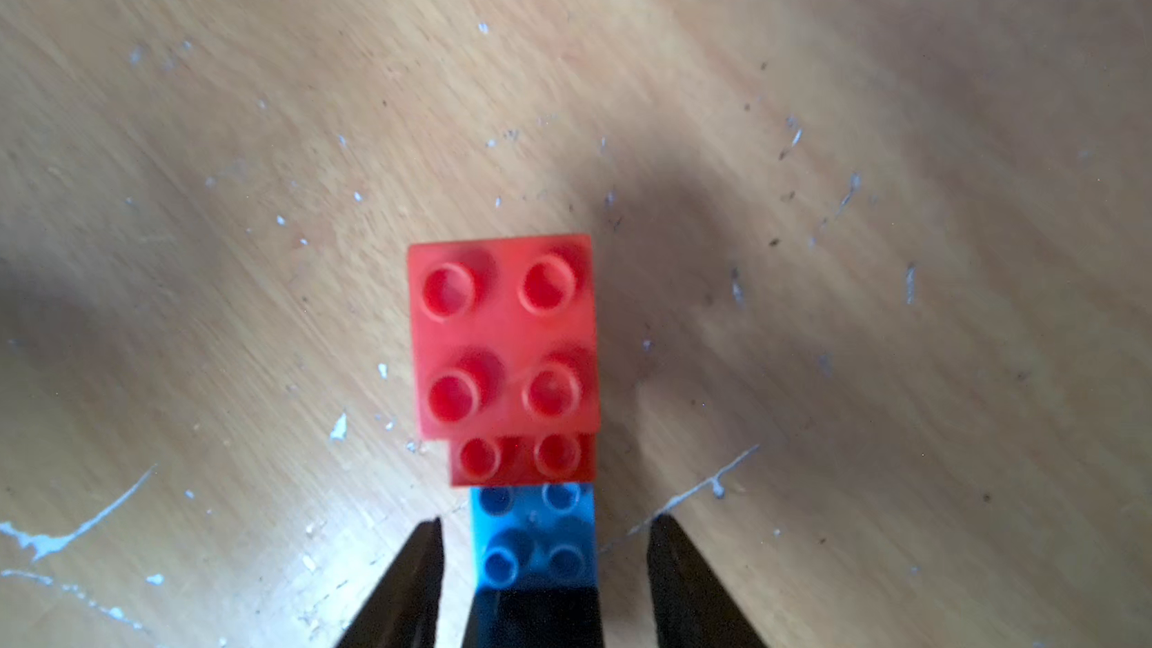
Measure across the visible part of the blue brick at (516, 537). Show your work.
Physical span ~ 2.5 cm
Edge pixels: (474, 539), (594, 534)
Span in the image = sqrt((594 - 474)**2 + (539 - 534)**2) = 120 px
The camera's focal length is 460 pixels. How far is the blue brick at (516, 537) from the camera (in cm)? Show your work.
Depth = focal length * physical span / span in the image = 460 * 2.5 / 120 = 9.6 cm
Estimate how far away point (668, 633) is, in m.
0.081
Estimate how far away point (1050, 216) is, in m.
0.137
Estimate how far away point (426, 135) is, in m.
0.148
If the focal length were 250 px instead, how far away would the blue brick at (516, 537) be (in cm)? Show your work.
Depth = focal length * physical span / span in the image = 250 * 2.5 / 120 = 5.2 cm
